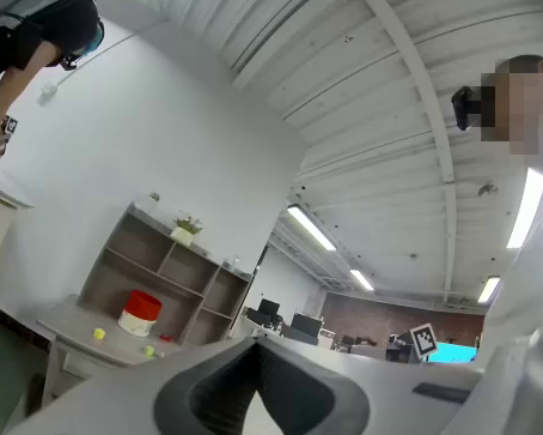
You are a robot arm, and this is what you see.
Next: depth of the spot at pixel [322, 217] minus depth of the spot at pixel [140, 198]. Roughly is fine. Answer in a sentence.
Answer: My estimate is 2193 mm.
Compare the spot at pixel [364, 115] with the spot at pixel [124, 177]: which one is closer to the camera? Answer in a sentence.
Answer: The spot at pixel [124, 177] is closer to the camera.
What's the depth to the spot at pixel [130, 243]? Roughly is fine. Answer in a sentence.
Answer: Its depth is about 811 mm.
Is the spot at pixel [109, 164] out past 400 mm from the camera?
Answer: yes
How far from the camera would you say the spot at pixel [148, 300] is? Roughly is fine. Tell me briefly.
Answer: Roughly 792 mm from the viewpoint.
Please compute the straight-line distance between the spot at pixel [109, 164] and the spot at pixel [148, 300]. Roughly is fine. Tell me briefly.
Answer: 812 mm
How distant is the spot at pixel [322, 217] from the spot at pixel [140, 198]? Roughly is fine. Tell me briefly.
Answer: About 2709 mm.
